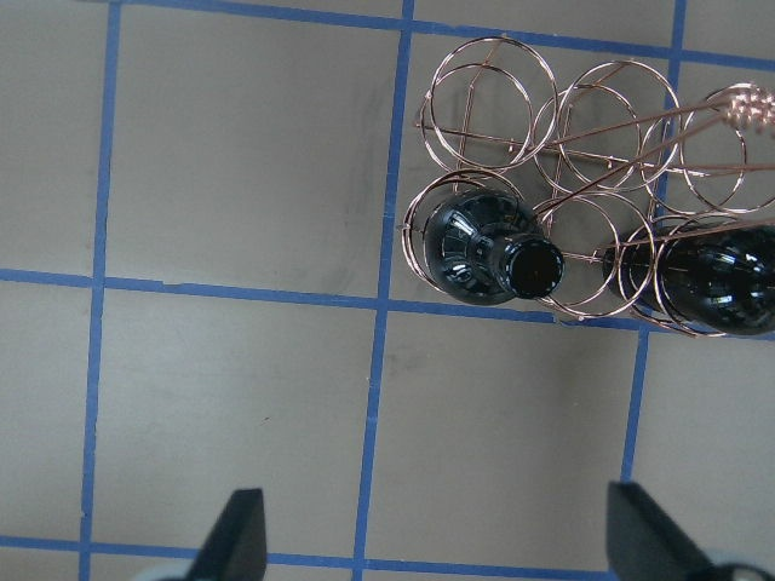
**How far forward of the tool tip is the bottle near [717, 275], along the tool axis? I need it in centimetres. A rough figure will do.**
about 18 cm

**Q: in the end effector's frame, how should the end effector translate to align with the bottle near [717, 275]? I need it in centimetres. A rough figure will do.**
right by 18 cm, up by 5 cm

